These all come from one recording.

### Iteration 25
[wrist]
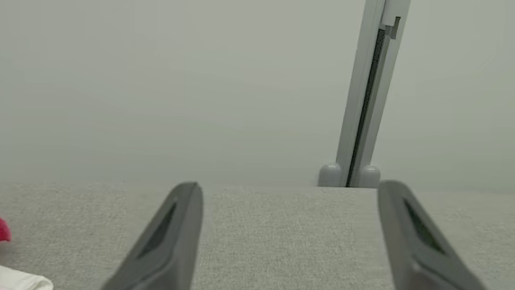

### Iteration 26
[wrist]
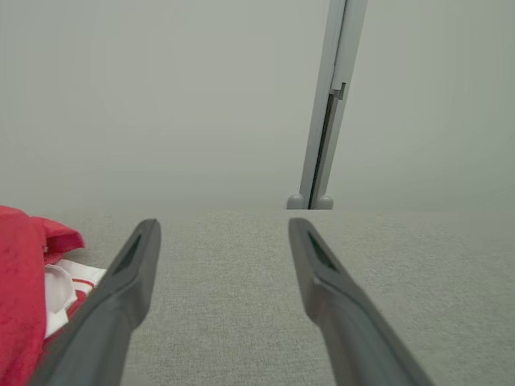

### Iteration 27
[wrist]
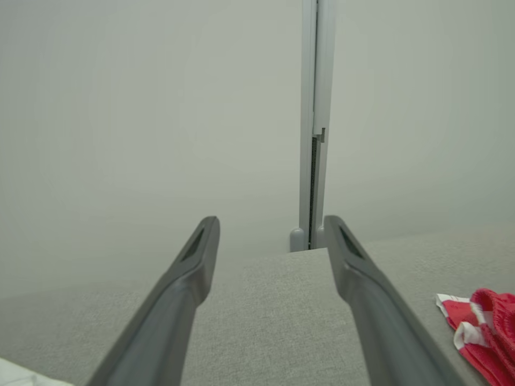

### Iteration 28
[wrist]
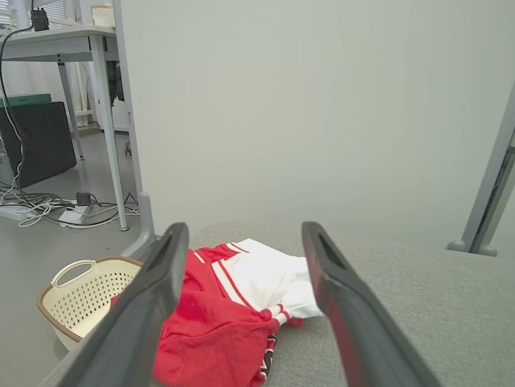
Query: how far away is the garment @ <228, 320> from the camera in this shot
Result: 0.231 metres
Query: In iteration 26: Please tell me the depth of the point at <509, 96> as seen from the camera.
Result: 0.759 metres
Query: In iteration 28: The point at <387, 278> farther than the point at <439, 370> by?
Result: 0.126 metres
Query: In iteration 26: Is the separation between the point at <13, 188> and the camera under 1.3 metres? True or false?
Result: True
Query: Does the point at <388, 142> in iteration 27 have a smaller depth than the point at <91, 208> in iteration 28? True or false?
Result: True
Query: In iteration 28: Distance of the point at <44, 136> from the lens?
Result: 1.801 metres
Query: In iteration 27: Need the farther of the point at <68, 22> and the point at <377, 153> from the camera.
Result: The point at <377, 153>
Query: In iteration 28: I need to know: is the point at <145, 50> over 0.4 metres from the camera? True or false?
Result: True
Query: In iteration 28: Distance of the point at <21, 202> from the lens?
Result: 1.458 metres
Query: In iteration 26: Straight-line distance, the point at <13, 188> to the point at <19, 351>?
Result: 0.695 metres
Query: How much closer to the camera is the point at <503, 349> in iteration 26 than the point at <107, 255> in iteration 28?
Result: 0.840 metres
